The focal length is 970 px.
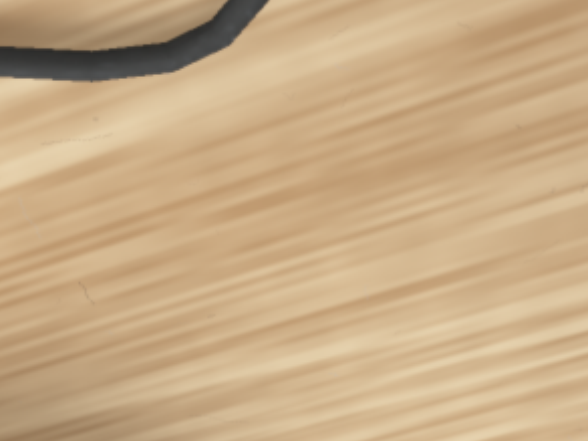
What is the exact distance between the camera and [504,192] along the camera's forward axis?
20.9cm

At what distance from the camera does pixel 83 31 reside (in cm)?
17.6

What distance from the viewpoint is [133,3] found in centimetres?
17.4

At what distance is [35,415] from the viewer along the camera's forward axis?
23.0cm

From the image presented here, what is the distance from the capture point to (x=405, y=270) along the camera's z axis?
0.714 feet

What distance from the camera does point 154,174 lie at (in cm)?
19.5

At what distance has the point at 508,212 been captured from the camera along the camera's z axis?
0.212 m
